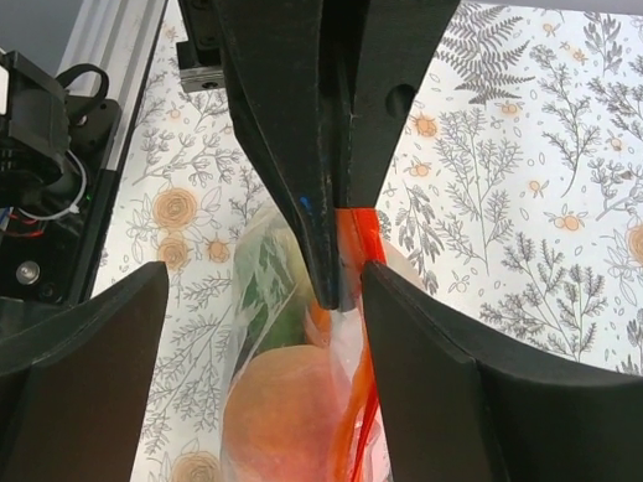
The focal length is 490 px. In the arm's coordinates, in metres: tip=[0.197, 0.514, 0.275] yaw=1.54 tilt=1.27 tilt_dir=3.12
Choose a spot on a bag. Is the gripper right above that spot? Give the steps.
Bag: pixel (301, 421)
Going straight down, the gripper lands at: (275, 359)
Gap right in the image ≈ 0.013 m
Gap up in the image ≈ -0.043 m
Image right, in the arm's axes = (cos(yaw), sin(yaw)) = (cos(1.54), sin(1.54)) = (0.031, 1.000)
Image up, in the arm's axes = (-sin(yaw), cos(yaw)) = (-1.000, 0.031)
Move = gap right · image right + gap up · image up = 0.013 · (0.031, 1.000) + (-0.043) · (-1.000, 0.031) = (0.043, 0.012) m
Goal = tip + move = (0.197, 0.514) + (0.043, 0.012) = (0.240, 0.526) m
Length of the move = √(0.043² + 0.012²) = 0.045 m
Lined up (within 0.02 m)? 0.045 ≥ 0.02, so no
